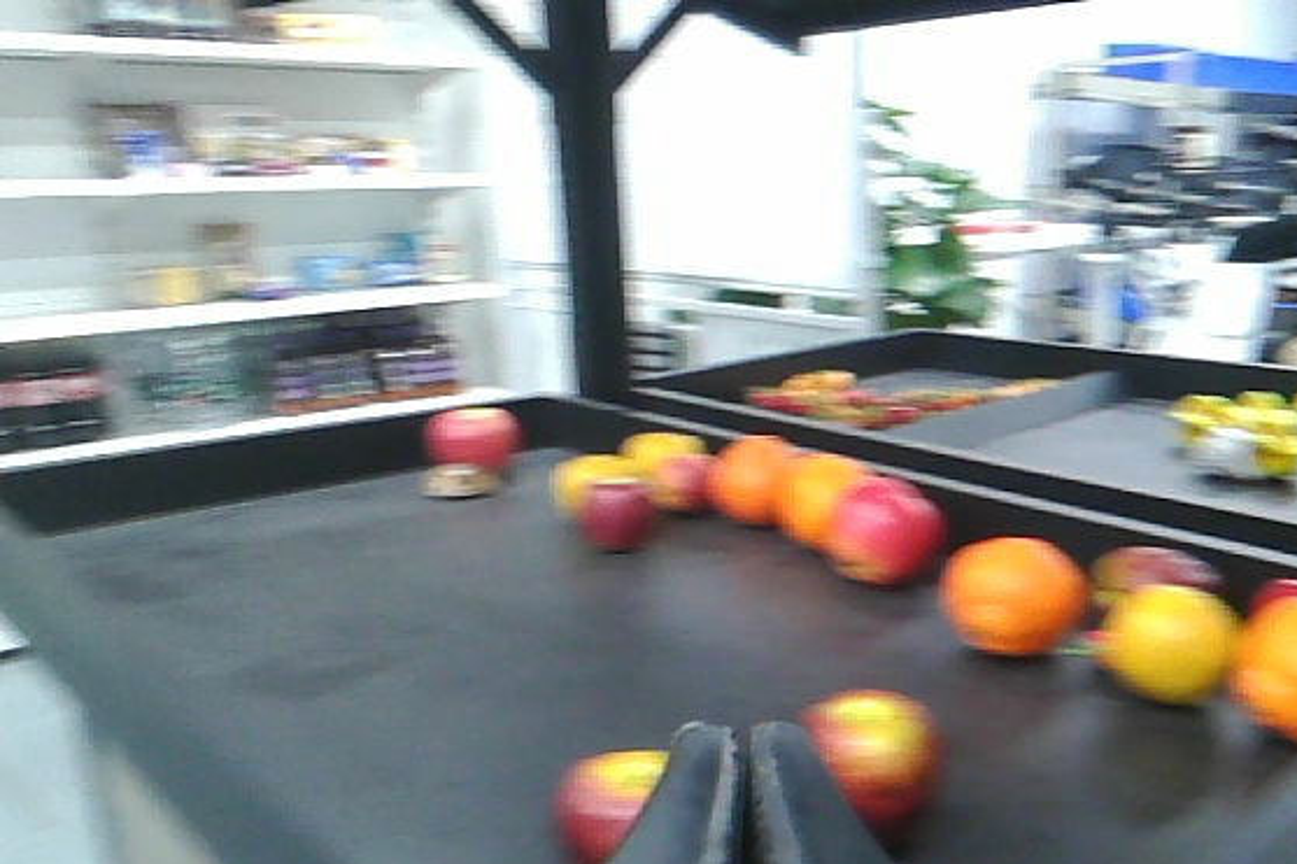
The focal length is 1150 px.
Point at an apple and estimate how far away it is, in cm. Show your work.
Position in the image: (876, 739)
Endpoints: (847, 692), (922, 808)
Span in pixels = sqrt((922 - 847)^2 + (808 - 692)^2) = 138 px
Real span ≈ 7.1 cm
Distance = focal length * real span / span in pixels = 1150 * 7.1 / 138 = 59.2 cm
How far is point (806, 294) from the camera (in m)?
2.109
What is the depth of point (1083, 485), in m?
1.090
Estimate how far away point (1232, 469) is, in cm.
131.9
